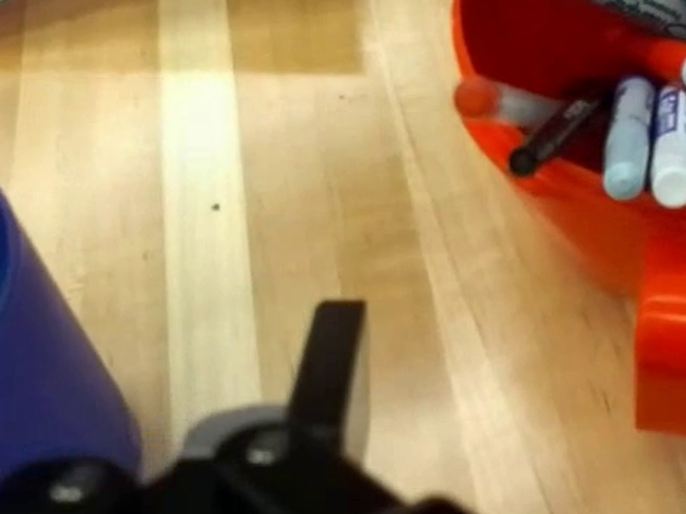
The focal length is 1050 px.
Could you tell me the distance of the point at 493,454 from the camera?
280mm

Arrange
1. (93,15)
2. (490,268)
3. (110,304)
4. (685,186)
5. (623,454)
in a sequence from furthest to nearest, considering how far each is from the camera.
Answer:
(93,15)
(110,304)
(490,268)
(623,454)
(685,186)

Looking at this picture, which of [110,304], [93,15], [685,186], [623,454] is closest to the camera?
[685,186]

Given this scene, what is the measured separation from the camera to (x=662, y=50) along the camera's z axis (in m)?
0.276

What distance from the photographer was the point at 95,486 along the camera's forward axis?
10.9cm

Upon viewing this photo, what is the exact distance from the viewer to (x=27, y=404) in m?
0.239

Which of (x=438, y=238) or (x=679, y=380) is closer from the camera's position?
(x=679, y=380)

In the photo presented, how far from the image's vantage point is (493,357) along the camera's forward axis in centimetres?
29.6

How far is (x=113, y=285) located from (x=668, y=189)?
197 mm

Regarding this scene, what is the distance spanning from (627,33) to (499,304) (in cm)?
8.6

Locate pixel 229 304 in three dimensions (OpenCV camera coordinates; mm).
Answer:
(-34, 14, 328)

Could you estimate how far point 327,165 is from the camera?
35.2 cm

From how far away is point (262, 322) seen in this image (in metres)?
0.322

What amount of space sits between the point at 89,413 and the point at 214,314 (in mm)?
66

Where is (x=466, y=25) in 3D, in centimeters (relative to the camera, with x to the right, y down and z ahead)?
(3.1, -5.8, 25.9)

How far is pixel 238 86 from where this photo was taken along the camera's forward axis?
384 millimetres

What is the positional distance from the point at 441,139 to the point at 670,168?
148mm

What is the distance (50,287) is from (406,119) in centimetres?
14.5

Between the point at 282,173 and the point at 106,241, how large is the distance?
0.201 ft

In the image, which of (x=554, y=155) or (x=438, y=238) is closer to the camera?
(x=554, y=155)

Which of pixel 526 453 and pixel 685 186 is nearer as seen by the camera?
pixel 685 186

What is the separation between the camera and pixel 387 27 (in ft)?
1.258

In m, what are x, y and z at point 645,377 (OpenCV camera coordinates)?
(0.063, 0.025, 0.216)
